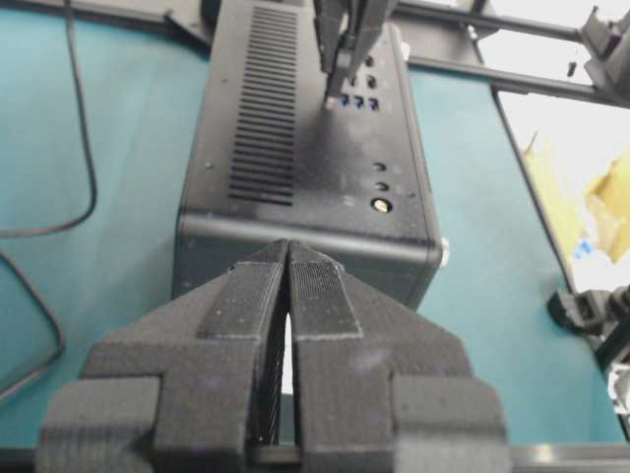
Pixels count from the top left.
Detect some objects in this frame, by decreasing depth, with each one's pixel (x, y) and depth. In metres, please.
- black cable: [40, 368]; 0.404 m
- black computer case: [348, 181]; 0.298 m

